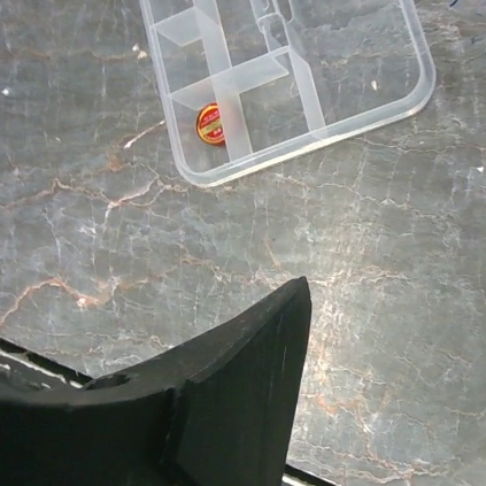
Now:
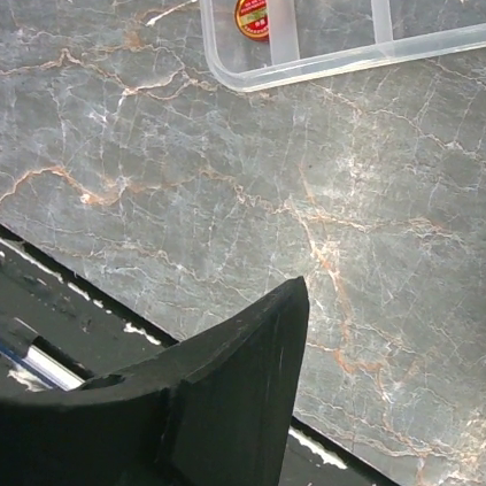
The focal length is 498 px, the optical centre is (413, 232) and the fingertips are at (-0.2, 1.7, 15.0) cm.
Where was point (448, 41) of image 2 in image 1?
[368, 120]
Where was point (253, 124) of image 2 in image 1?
[221, 213]
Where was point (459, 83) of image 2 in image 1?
[383, 151]
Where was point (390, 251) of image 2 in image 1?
[350, 298]
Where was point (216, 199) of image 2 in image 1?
[197, 281]
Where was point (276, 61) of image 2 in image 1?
[233, 158]
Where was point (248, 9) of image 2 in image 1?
[206, 122]
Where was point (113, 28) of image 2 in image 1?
[95, 155]
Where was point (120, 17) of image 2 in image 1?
[101, 145]
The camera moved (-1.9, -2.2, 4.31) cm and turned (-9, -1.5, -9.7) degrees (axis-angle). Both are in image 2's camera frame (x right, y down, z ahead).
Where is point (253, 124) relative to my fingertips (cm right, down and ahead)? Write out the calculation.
Match in image 1: (221, 213)
Lens distortion: small
Corrected for the turn = (221, 213) rotated by (9, 1.5, 9.7) degrees = (244, 103)
Parallax in y = 103 - 124 = -21 px
Pixels from centre = 103 - 232 = -129 px
Depth = (focal length × move down - pixels from centre × move ahead) / parallax = (498 × (-2.2) - (-129) × 4.31) / (-21) = (-1095.6 - (-555.99)) / (-21) = -539.61 / (-21) = 25.7 cm
Right of the camera = (x - centre x) × depth / focal length = (253 - 413) × 25.7 / 498 = -8.3 cm
Down from the camera = (y - centre y) × depth / focal length = (124 - 232) × 25.7 / 498 = -5.6 cm
Offset = (right, down, depth) - fingertips = (-8.3, -5.6, 25.7) - (-0.2, 1.7, 15.0) = (-8.1, -7.3, 10.7) cm
Between the fingers? no
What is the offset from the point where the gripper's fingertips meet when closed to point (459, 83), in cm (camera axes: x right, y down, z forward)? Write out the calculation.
Match in image 1: (383, 151)
Lens distortion: small
Corrected for the turn = (383, 151) rotated by (9, 1.5, 9.7) degrees = (417, 65)
Parallax in x = 417 - 459 = -42 px
Pixels from centre = 417 - 413 = 4 px
Depth = (focal length × move right - pixels from centre × move ahead) / parallax = (498 × (-1.9) - 4 × 4.31) / (-42) = (-946.2 - 17.24) / (-42) = -963.44 / (-42) = 22.9 cm
Right of the camera = (x - centre x) × depth / focal length = (459 - 413) × 22.9 / 498 = 2.1 cm
Down from the camera = (y - centre y) × depth / focal length = (83 - 232) × 22.9 / 498 = -6.9 cm
Offset = (right, down, depth) - fingertips = (2.1, -6.9, 22.9) - (-0.2, 1.7, 15.0) = (2.3, -8.6, 7.9) cm
Between the fingers? no
